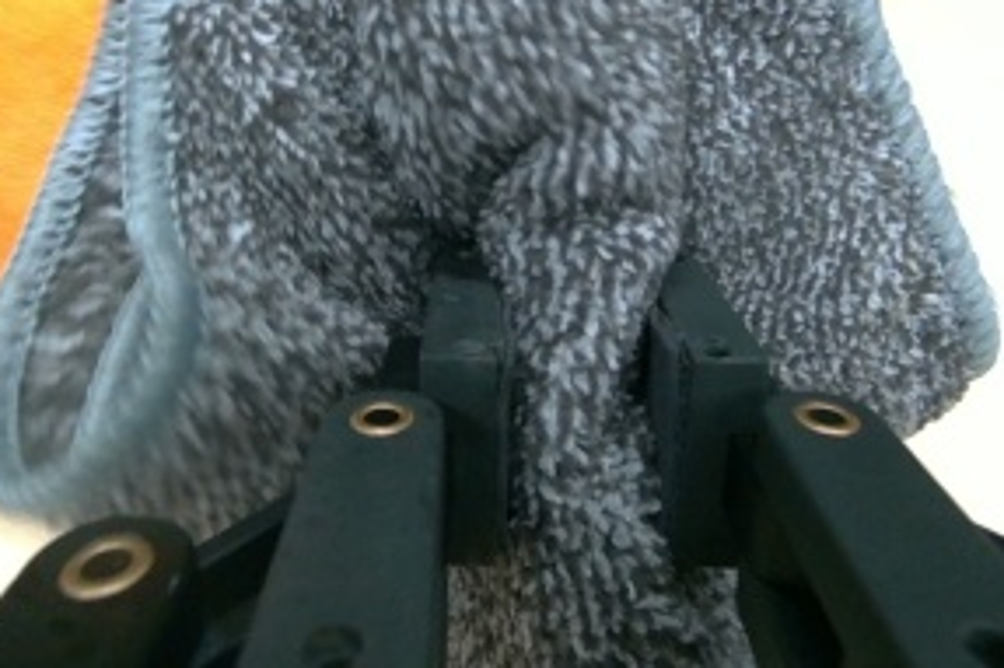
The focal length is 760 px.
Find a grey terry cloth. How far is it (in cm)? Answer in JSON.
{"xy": [512, 40], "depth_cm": 8.3}
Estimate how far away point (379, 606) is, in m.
0.049
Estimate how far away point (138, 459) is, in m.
0.089
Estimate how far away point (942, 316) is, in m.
0.104
